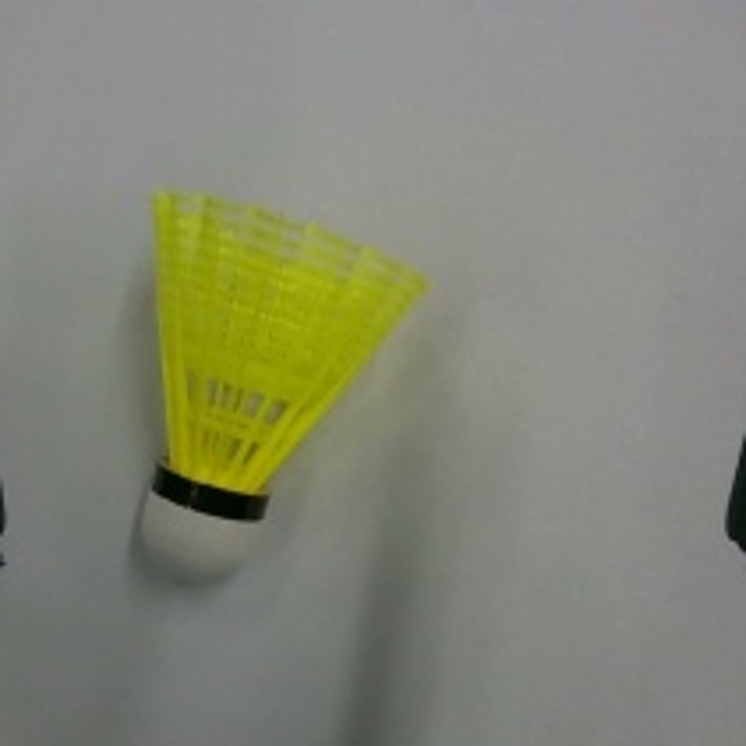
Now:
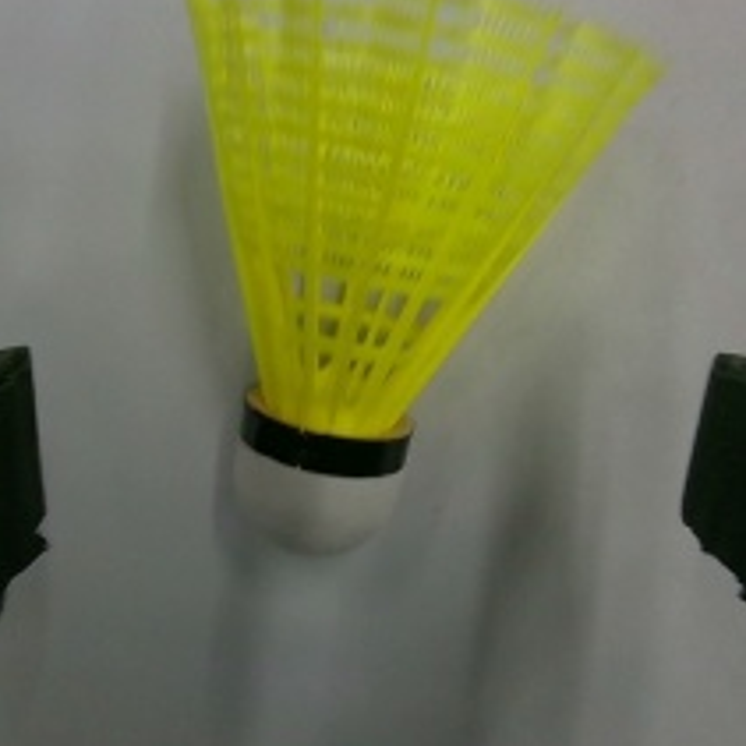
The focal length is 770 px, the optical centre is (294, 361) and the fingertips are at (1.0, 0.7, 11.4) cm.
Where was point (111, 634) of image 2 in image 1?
[36, 646]
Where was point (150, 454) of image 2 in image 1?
[85, 506]
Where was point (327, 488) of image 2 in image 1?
[210, 526]
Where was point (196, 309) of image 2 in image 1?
[133, 404]
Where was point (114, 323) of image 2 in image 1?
[71, 408]
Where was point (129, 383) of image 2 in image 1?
[76, 452]
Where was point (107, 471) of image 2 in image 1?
[50, 517]
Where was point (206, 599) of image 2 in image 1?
[114, 622]
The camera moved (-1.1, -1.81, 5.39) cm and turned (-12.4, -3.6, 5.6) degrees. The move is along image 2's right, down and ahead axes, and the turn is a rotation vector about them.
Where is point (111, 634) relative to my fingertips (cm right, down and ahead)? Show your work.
Same point in image 1: (36, 646)
Lens distortion: small
Without the rotation = (36, 646) rotated by (12.4, 3.6, -5.6) degrees = (120, 484)
Disparity in y = 484 − 634 = -150 px
Pixels from centre = 484 − 361 = 123 px
Depth = (focal length × move down − pixels from centre × move ahead) / disparity = (770 × (-1.81) − 123 × 5.39) / (-150) = (-1393.7 − 662.97) / (-150) = -2056.67 / (-150) = 13.7 cm
Right of the camera = (x − centre x) × depth / focal length = (111 − 294) × 13.7 / 770 = -3.3 cm
Down from the camera = (y − centre y) × depth / focal length = (634 − 361) × 13.7 / 770 = 4.9 cm
Offset = (right, down, depth) − fingertips = (-3.3, 4.9, 13.7) − (1.0, 0.7, 11.4) = (-4.3, 4.2, 2.3) cm
Would closing now pinch that exact spot? no
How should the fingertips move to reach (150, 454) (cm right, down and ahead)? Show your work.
Same point in image 1: (85, 506)
Lens distortion: small
Without the rotation = (85, 506) rotated by (12.4, 3.6, -5.6) degrees = (146, 354)
Disparity in y = 354 − 454 = -100 px
Pixels from centre = 354 − 361 = -7 px
Depth = (focal length × move down − pixels from centre × move ahead) / disparity = (770 × (-1.81) − (-7) × 5.39) / (-100) = (-1393.7 − (-37.73)) / (-100) = -1355.97 / (-100) = 13.6 cm
Right of the camera = (x − centre x) × depth / focal length = (150 − 294) × 13.6 / 770 = -2.5 cm
Down from the camera = (y − centre y) × depth / focal length = (454 − 361) × 13.6 / 770 = 1.6 cm
Offset = (right, down, depth) − fingertips = (-2.5, 1.6, 13.6) − (1.0, 0.7, 11.4) = (-3.5, 0.9, 2.2) cm
Would closing now pinch that exact spot? no
